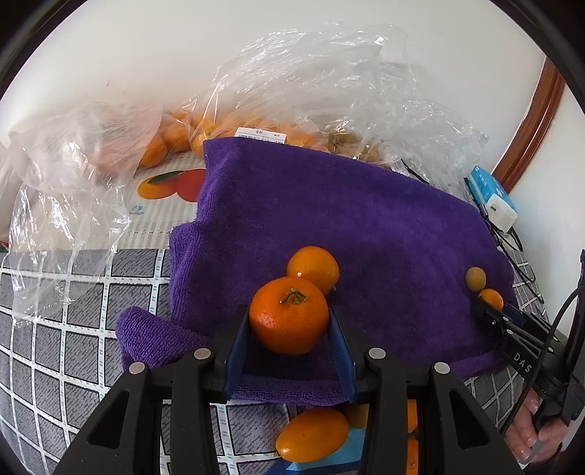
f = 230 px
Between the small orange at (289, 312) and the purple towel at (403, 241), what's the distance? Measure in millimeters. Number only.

157

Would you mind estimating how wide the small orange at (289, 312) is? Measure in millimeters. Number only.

38

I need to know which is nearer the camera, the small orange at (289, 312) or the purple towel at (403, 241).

small orange

